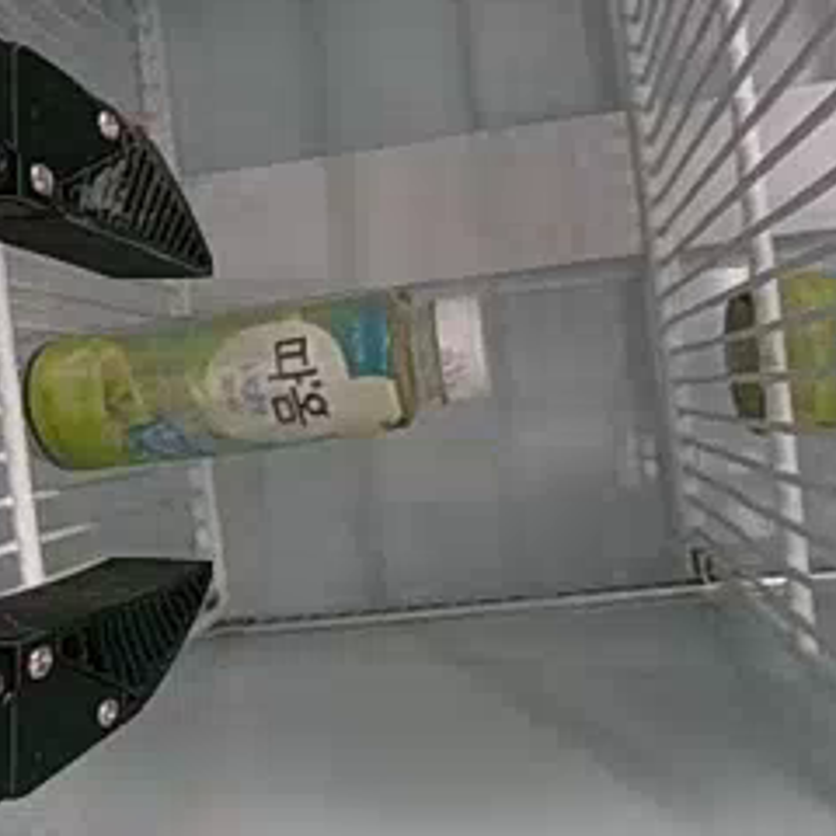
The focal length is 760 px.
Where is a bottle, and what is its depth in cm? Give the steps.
Location: (304, 374)
Endpoints: (30, 413), (481, 348)
Size in the image = √((481 - 30)² + (413 - 348)²) = 456 px
Real size ≈ 17.6 cm
Distance = focal length · real size / size in the image = 760 · 17.6 / 456 = 29.3 cm
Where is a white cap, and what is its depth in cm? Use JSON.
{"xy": [458, 311], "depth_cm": 28.4}
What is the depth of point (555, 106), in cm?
45.6
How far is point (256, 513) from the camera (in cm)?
46.3
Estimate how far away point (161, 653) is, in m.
0.152
